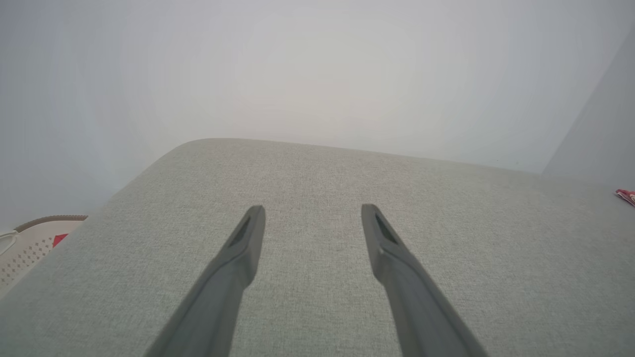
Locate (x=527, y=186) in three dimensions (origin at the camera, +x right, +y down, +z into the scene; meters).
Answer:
(0.391, -0.005, 0.433)

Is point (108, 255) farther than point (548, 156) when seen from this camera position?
No

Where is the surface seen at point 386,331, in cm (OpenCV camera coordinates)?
(5.9, 12.1, 20.2)

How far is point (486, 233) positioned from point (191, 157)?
0.474m

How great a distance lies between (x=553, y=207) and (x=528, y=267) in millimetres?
189

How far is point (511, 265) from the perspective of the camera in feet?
0.885

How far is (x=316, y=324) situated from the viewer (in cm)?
20.1

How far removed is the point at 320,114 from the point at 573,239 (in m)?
0.559

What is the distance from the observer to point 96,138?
2.304ft

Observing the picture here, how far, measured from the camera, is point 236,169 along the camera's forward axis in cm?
38.9

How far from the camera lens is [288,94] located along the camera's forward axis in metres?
0.632

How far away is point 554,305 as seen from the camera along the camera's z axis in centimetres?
23.4

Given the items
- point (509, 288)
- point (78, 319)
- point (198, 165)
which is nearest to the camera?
point (78, 319)

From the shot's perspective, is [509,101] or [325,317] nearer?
[325,317]

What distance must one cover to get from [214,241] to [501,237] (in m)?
0.352

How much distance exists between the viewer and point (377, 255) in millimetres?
82

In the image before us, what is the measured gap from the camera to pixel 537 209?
0.367 metres

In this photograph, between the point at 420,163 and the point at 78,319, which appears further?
the point at 420,163

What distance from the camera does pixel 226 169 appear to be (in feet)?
1.272

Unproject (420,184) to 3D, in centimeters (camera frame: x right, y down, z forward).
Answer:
(17.1, -0.8, 39.5)

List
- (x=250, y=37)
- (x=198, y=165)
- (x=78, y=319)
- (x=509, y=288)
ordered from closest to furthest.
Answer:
1. (x=78, y=319)
2. (x=509, y=288)
3. (x=198, y=165)
4. (x=250, y=37)

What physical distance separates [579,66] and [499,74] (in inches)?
8.16

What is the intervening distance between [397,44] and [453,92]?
0.195 m
